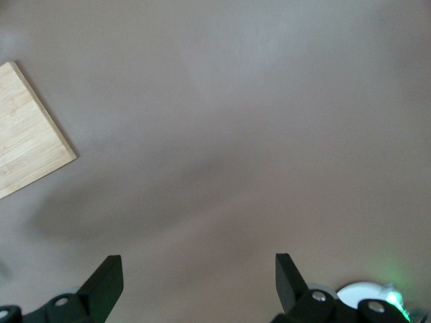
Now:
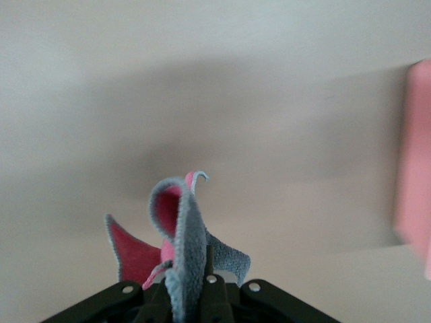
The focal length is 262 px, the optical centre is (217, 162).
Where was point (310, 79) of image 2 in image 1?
[361, 12]
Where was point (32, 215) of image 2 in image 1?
[172, 203]
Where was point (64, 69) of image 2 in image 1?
[178, 76]
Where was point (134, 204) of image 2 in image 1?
[248, 167]
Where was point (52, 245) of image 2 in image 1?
[190, 227]
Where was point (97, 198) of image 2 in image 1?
[218, 172]
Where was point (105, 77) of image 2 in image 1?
[207, 71]
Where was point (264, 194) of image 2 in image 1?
[355, 122]
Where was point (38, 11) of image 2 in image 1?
[156, 42]
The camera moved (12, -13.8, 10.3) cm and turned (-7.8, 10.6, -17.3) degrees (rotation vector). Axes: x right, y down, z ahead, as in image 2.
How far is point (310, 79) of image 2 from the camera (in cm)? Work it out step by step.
In image 1: (361, 12)
Lens distortion: small
Without the rotation = (361, 12) rotated by (7.8, -10.6, 17.3) degrees = (353, 22)
Disparity in y = 22 - 79 = -57 px
Pixels from centre = 22 - 162 = -140 px
Depth = (focal length * move down - pixels from centre * move ahead) / disparity = (262 * (-13.8) - (-140) * 10.3) / (-57) = (-3615.6 - (-1442)) / (-57) = -2173.6 / (-57) = 38.1 cm
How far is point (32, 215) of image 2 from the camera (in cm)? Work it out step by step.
In image 1: (172, 203)
Lens distortion: small
Without the rotation = (172, 203) rotated by (7.8, -10.6, 17.3) degrees = (116, 145)
Disparity in x = 116 - 32 = 84 px
Pixels from centre = 116 - 217 = -101 px
Depth = (focal length * move right - pixels from centre * move ahead) / disparity = (262 * 12 - (-101) * 10.3) / 84 = (3144 - (-1040.3)) / 84 = 4184.3 / 84 = 49.8 cm
